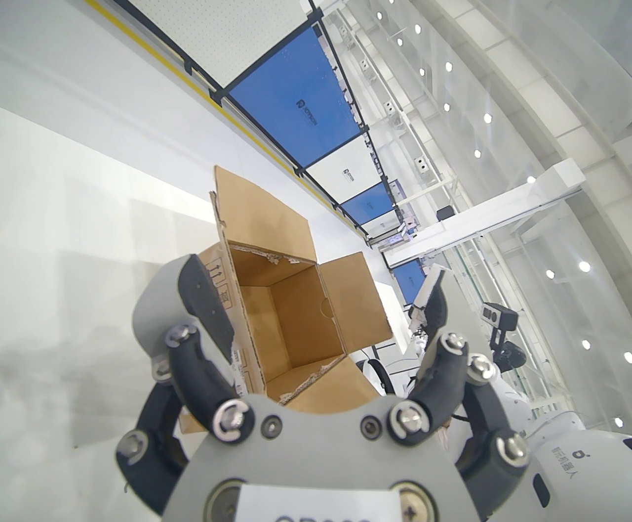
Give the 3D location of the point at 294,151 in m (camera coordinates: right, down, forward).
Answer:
(-0.363, -1.420, 3.018)

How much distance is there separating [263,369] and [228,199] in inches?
14.14

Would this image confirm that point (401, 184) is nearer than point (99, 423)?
No

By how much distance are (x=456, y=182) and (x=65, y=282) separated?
7270 millimetres

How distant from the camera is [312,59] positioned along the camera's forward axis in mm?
2048

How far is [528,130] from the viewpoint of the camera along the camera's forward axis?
13.759 feet

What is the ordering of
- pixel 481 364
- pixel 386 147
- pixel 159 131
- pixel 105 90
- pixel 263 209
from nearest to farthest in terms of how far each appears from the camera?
1. pixel 481 364
2. pixel 263 209
3. pixel 105 90
4. pixel 159 131
5. pixel 386 147

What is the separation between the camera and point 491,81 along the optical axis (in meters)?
4.406

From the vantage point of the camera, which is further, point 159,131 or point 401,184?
point 401,184

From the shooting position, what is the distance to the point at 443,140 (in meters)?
6.290

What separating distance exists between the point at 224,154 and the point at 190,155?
0.420m

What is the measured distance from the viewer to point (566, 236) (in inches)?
175.31

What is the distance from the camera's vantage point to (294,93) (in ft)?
7.584

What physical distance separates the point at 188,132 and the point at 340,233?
3.030 m

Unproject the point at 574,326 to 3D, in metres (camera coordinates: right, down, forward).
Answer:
(5.662, 1.462, 4.852)

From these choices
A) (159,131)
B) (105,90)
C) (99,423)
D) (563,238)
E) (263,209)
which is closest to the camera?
(99,423)

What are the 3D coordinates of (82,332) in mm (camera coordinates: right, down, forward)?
(-295, 88, 271)

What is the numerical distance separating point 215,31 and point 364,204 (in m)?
3.476

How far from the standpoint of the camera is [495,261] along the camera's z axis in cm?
626.8

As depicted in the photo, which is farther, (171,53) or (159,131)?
(171,53)

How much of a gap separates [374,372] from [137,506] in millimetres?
2107

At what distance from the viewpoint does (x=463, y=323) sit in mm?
90

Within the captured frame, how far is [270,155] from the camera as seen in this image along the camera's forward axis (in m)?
2.855
